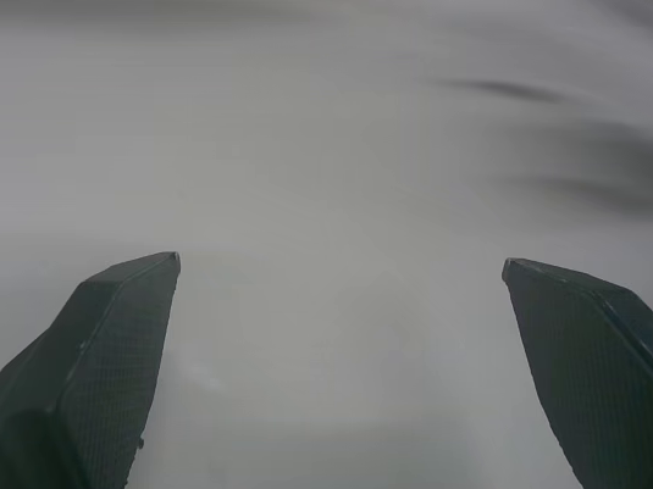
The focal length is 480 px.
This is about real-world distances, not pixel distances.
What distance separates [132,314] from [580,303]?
0.234ft

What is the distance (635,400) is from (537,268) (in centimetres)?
3.1

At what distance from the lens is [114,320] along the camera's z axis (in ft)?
0.227

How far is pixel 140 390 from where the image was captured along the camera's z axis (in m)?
0.077

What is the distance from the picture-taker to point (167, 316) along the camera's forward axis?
0.090m

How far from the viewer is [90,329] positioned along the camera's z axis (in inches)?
2.54

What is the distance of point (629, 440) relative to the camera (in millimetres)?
66

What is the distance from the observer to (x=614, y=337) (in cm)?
6.9

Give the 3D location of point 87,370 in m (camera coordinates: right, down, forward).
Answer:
(-0.032, 0.017, 0.062)

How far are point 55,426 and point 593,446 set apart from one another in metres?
0.074

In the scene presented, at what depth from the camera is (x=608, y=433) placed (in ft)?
0.228

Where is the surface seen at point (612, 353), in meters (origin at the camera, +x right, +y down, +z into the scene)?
(0.041, 0.016, 0.069)

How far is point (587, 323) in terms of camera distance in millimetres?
75

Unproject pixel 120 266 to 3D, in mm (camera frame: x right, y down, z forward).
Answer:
(-38, 4, 87)

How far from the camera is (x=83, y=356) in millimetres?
61

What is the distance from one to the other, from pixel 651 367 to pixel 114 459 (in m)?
0.074
